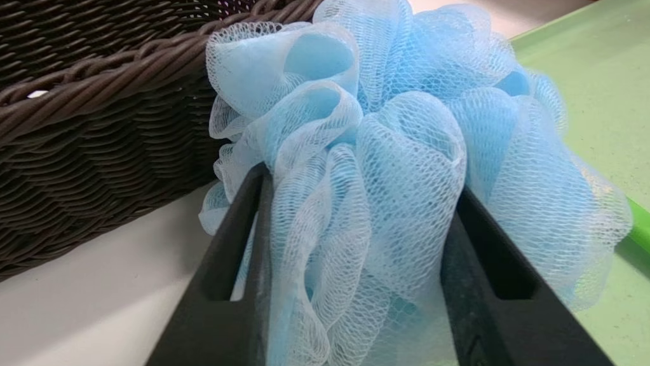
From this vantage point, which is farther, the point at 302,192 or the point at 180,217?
the point at 180,217

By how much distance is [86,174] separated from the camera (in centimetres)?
16.3

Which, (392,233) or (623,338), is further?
(623,338)

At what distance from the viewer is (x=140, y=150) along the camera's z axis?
0.17 m

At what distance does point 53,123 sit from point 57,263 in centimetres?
10.5

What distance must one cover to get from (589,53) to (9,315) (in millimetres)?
358

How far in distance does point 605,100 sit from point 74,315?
300mm

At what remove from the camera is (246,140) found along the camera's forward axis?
12.0cm

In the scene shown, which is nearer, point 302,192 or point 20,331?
point 302,192

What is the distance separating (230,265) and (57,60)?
0.858 ft

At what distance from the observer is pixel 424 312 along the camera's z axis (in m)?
0.10

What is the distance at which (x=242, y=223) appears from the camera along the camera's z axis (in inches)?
3.76

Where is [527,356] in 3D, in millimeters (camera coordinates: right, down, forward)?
(32, 27, 65)

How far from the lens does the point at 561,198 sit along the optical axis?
0.335 ft

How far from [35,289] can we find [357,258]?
0.568 ft

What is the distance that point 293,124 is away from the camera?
0.11 meters

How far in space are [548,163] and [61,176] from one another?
0.548 ft

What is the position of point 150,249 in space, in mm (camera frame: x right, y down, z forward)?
(-86, 33, 197)

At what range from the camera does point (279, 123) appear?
107mm

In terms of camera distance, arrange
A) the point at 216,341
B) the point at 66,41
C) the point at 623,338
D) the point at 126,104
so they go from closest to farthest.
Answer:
the point at 216,341
the point at 126,104
the point at 623,338
the point at 66,41

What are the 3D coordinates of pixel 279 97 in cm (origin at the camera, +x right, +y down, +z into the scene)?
(-1.3, -2.3, 11.1)

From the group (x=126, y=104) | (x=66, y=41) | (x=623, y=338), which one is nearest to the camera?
(x=126, y=104)

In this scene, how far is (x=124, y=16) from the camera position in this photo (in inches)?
10.88
